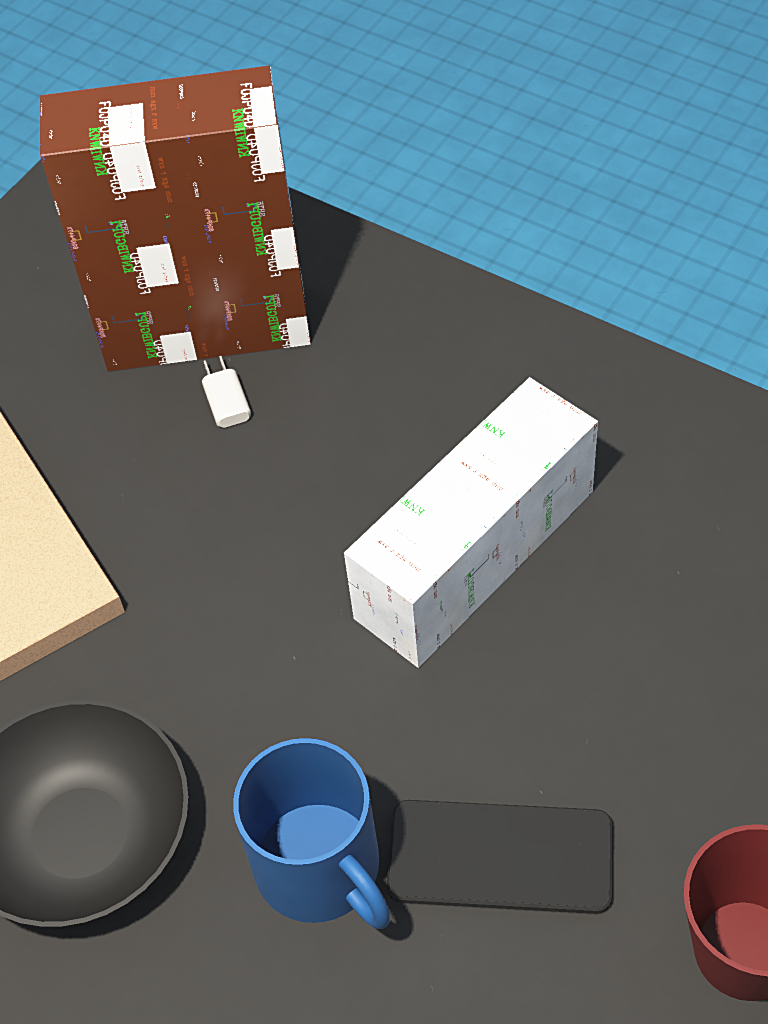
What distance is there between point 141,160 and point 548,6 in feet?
4.941

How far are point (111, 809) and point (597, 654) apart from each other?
0.343 metres

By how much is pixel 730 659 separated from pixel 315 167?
53.85 inches

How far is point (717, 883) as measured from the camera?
3.295 feet

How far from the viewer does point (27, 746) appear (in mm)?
1099

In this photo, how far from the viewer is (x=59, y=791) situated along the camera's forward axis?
1101 millimetres

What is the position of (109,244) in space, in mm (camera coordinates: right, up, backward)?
(-197, 192, -1192)

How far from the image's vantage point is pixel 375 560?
1.089 metres

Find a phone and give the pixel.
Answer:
(501, 856)

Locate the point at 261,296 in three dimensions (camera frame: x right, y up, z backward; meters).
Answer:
(-0.093, 0.163, -1.256)

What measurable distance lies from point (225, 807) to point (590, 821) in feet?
0.780

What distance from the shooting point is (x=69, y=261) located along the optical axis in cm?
137.6

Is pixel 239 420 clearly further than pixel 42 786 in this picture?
Yes

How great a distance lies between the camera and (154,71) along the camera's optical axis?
2.456m

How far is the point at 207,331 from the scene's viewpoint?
128.1 cm

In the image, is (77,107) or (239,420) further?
(239,420)

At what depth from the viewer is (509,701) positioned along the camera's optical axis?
1122 millimetres

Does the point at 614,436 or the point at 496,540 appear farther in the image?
the point at 614,436

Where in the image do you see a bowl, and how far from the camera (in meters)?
[84, 811], 1.091 meters
